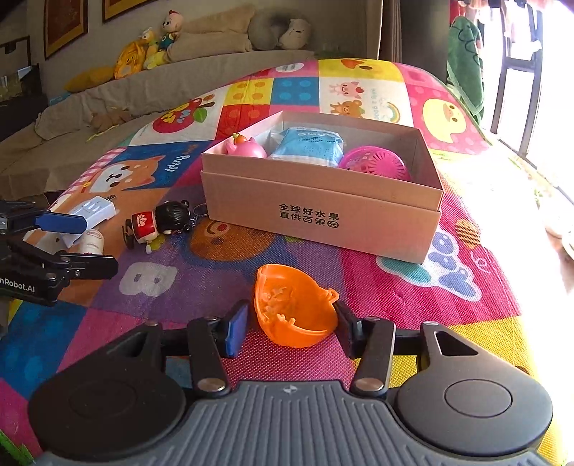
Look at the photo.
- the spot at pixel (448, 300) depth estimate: 17.2 centimeters
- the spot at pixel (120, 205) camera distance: 28.8 centimeters
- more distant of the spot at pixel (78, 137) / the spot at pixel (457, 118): the spot at pixel (78, 137)
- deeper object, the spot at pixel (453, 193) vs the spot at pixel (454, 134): the spot at pixel (454, 134)
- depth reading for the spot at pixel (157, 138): 47.2 centimeters
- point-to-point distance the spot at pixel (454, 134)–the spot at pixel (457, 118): 5.5 centimeters
